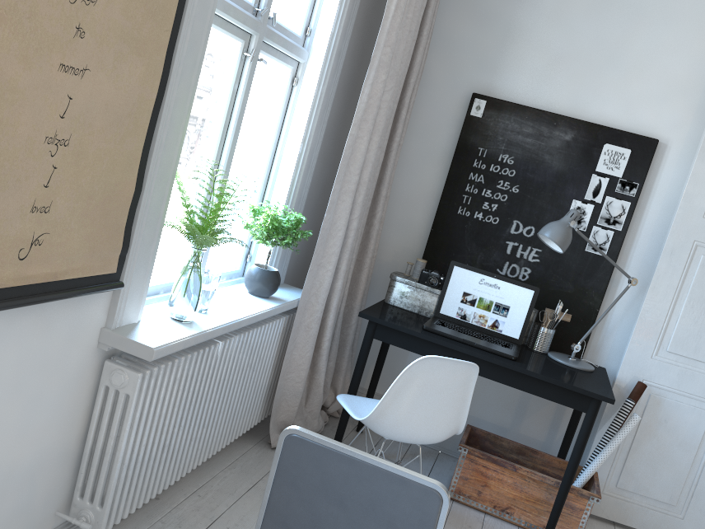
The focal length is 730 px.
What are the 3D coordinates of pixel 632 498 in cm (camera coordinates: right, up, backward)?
(142, -119, -370)

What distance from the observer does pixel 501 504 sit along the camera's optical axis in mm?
3403

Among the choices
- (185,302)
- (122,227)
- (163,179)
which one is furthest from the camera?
(185,302)

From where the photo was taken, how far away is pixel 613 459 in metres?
3.69

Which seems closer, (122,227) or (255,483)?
(122,227)

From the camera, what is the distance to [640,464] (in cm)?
367

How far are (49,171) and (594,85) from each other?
2908 mm

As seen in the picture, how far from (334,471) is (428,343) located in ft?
5.47

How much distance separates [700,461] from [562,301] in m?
1.03

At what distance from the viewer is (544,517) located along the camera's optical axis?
11.0 feet

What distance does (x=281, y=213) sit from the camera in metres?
3.07

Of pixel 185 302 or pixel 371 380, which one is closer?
pixel 185 302

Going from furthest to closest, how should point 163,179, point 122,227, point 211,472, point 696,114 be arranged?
1. point 696,114
2. point 211,472
3. point 163,179
4. point 122,227

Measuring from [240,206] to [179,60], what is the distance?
3.69ft

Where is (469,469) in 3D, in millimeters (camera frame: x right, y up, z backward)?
(548, -964, -3432)

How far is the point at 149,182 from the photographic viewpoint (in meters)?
2.10

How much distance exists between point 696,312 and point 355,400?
68.5 inches

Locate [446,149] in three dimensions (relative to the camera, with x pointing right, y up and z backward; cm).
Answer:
(51, 62, -395)

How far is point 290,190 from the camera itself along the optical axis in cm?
329

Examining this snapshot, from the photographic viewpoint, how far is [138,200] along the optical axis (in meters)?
2.05

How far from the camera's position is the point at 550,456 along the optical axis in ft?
11.9

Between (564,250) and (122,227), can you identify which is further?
(564,250)

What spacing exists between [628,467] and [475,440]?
2.54ft
